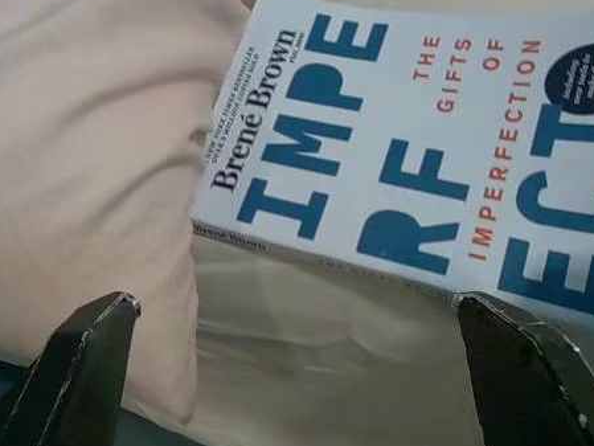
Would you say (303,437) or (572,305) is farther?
(303,437)

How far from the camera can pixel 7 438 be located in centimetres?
6.5

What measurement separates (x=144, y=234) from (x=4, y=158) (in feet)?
0.189

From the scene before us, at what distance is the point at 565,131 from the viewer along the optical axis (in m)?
0.255

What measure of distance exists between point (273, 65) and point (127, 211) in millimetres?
136

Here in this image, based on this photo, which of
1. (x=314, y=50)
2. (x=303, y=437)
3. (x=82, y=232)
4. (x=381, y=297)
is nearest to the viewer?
(x=82, y=232)

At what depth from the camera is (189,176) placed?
9.28 inches

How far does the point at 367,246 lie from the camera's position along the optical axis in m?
0.255

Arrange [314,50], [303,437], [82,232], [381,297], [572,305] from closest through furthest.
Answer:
[82,232]
[572,305]
[381,297]
[314,50]
[303,437]

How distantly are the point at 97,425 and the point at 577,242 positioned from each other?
21.6cm

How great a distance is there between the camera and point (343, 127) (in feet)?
0.930

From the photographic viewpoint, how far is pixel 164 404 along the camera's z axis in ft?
0.732

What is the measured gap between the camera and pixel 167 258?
0.220 meters

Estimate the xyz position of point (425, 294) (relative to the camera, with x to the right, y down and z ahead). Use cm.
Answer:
(6.1, 3.4, 26.2)

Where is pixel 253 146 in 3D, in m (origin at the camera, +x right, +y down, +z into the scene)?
(-0.023, -0.040, 0.283)

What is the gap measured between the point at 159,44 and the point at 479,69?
0.161 metres

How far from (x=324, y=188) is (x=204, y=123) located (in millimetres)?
67

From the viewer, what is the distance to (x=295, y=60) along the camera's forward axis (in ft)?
0.987

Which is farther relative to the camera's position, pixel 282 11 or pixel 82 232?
pixel 282 11

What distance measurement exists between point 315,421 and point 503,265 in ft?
0.519

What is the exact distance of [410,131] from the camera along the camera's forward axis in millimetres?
278

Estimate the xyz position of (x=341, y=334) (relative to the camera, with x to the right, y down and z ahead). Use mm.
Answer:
(23, 57, 274)
